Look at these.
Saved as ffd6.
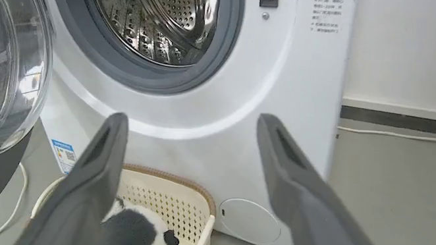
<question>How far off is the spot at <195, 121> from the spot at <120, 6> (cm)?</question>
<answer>33.2 cm</answer>
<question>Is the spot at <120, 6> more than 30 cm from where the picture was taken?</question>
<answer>yes</answer>
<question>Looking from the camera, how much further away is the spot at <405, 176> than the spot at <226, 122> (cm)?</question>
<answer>31.1 cm</answer>
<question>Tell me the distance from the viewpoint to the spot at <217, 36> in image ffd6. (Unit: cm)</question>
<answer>44.2 cm</answer>
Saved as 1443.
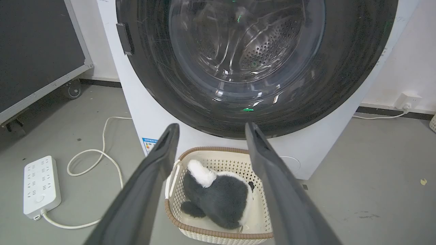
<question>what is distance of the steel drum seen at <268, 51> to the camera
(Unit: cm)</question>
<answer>37.9 cm</answer>
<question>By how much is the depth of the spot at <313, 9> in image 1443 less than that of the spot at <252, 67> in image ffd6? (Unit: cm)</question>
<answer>14.8 cm</answer>
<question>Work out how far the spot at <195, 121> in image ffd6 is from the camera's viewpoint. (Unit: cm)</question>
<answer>53.9 cm</answer>
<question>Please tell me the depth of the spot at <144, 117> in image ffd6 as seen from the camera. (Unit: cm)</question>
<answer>58.7 cm</answer>
